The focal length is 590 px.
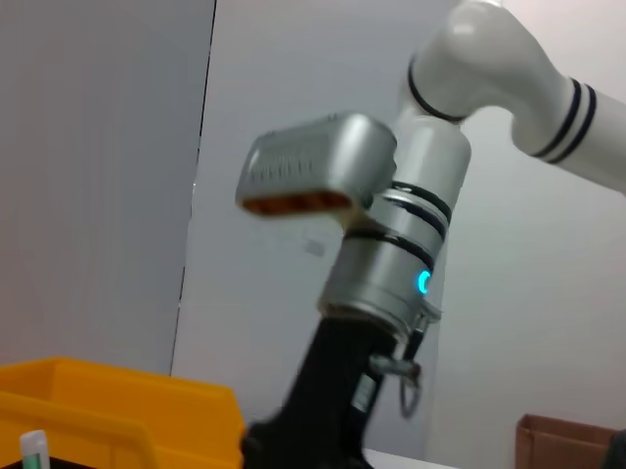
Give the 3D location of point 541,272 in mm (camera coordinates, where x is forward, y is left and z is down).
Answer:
(2330, -911, 135)

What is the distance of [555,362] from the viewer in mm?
2394

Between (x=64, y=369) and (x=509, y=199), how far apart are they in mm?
1978

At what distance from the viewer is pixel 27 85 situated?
23.14 inches

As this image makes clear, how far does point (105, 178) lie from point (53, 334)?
190 mm

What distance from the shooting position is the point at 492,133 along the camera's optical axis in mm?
2231

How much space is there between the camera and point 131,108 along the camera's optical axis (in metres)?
0.753

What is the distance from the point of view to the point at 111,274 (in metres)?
0.746

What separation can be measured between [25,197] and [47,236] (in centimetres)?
5.2

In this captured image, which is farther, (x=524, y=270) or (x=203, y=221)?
(x=524, y=270)

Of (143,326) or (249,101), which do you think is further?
(249,101)

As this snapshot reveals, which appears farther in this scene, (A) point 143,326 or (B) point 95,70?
(A) point 143,326

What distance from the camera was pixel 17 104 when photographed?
576 mm

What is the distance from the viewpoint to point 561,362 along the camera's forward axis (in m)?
2.390

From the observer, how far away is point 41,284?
630 millimetres

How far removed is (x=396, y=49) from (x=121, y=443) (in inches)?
28.51

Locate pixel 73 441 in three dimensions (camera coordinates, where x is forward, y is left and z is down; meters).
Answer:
(0.412, 0.159, 0.140)
